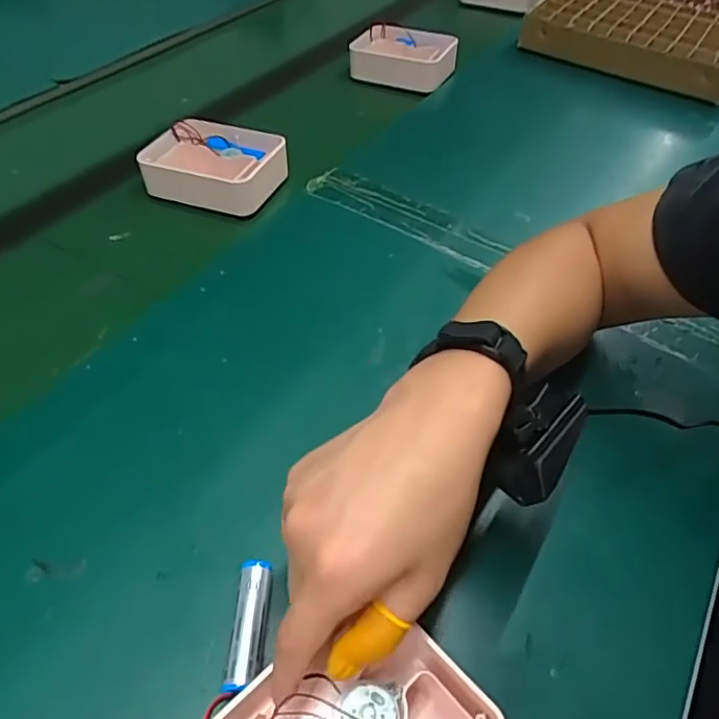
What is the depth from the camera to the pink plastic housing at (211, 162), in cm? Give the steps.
Opposite edges: (138, 152), (284, 181)
True size parallel to the image plane ≈ 15.5 cm
Size in the image = √((284 - 138)² + (181 - 152)²) = 149 px
Focal length ≈ 590 px
Depth = focal length · true size / size in the image = 590 · 15.5 / 149 = 61.4 cm
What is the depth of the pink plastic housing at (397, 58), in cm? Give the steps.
Opposite edges: (348, 48), (455, 67)
True size parallel to the image plane ≈ 15.2 cm
Size in the image = √((455 - 348)² + (67 - 48)²) = 109 px
Depth = focal length · true size / size in the image = 590 · 15.2 / 109 = 82.3 cm
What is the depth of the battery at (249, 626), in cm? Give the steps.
Opposite edges: (258, 560), (237, 693)
True size parallel to the image plane ≈ 7.3 cm
Size in the image = √((258 - 237)² + (693 - 560)²) = 135 px
Depth = focal length · true size / size in the image = 590 · 7.3 / 135 = 31.9 cm
